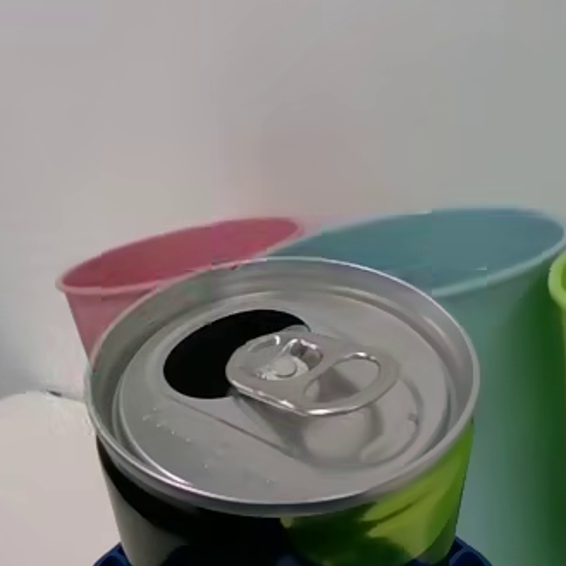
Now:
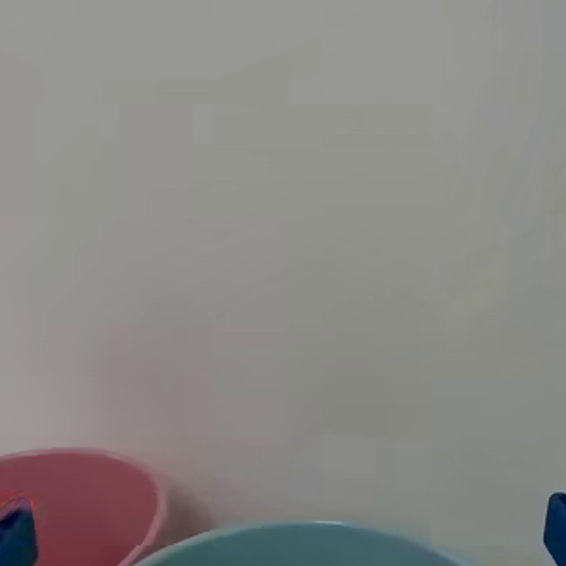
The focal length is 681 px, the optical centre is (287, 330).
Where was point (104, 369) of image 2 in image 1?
[240, 159]
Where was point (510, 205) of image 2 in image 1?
out of view
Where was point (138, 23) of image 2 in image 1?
out of view
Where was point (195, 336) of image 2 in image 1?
[309, 109]
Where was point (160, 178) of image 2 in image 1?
out of view
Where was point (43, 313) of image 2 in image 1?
[190, 127]
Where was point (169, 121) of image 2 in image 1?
out of view
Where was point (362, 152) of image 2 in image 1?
out of view
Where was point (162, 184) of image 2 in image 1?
out of view
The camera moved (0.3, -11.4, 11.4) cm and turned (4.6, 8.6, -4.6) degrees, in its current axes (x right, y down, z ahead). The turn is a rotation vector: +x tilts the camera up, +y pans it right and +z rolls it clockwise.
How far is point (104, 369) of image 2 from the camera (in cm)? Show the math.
Same point in image 1: (240, 159)
Lens distortion: small
Corrected for the turn = (240, 159) rotated by (-4.6, -8.6, 4.6) degrees = (149, 206)
Disparity in y = 206 - 369 = -163 px
Pixels from centre = 206 - 330 = -124 px
Depth = (focal length · move down - pixels from centre · move ahead) / disparity = (681 · (-11.4) - (-124) · 11.4) / (-163) = (-7763.4 - (-1413.6)) / (-163) = -6349.8 / (-163) = 39.0 cm
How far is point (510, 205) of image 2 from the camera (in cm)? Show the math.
Same point in image 1: out of view, so can't triangulate
Depth by eye ≈ 24.2 cm
